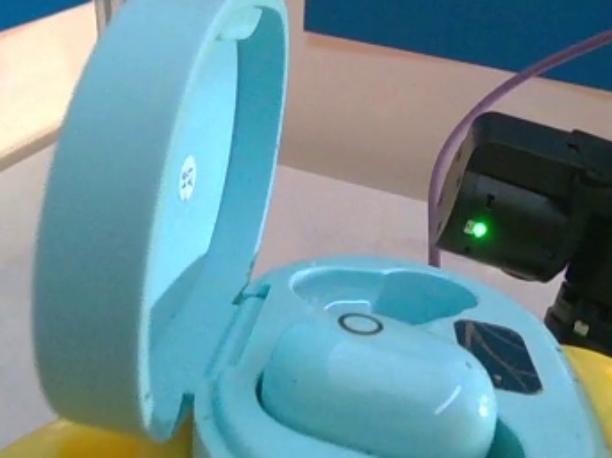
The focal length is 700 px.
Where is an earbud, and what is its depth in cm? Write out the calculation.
Location: (363, 382)
Edges: (275, 346), (493, 435)
Span in pixels = √((493 - 275)² + (435 - 346)²) = 235 px
Physical span ≈ 2.1 cm
Distance = focal length × physical span / span in pixels = 700 × 2.1 / 235 = 6.3 cm
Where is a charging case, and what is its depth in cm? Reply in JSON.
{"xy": [157, 191], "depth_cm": 4.6}
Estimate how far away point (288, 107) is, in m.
0.82
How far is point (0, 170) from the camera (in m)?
0.71
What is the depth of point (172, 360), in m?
0.07
